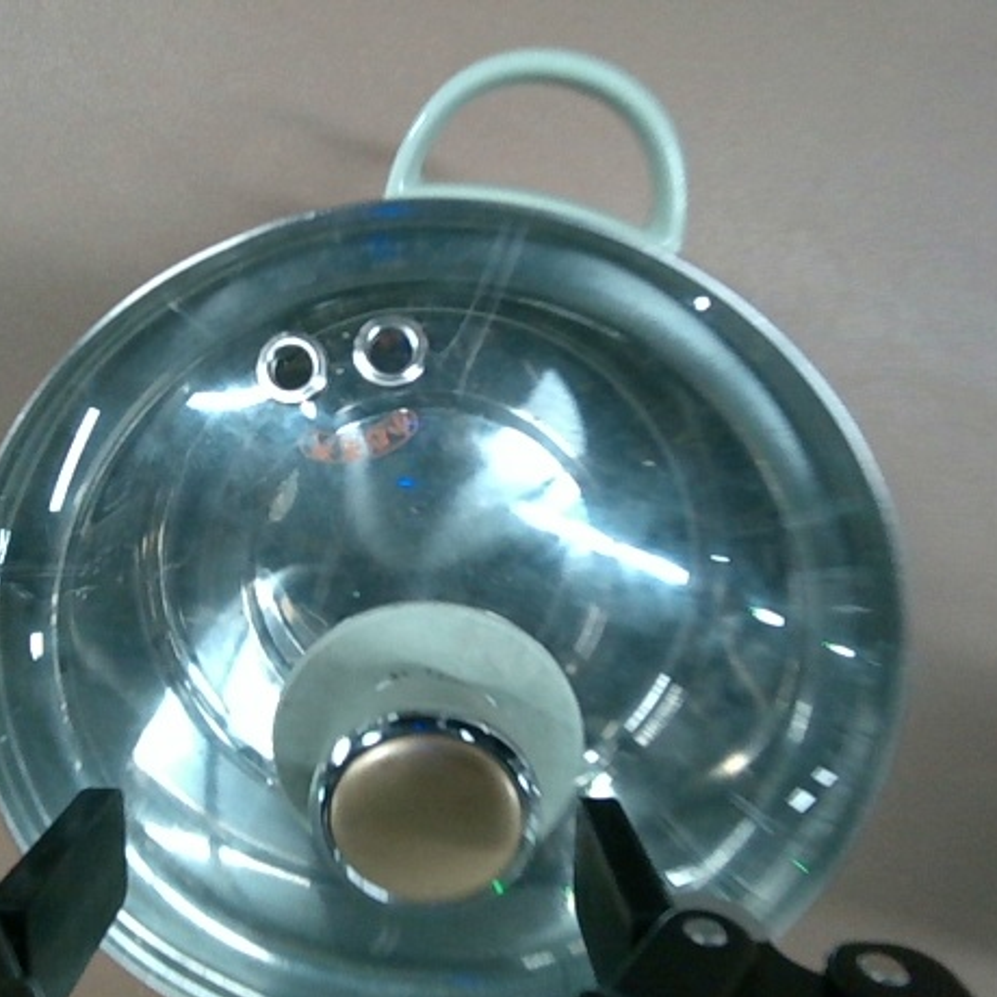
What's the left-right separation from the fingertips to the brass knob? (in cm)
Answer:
1.5 centimetres to the right
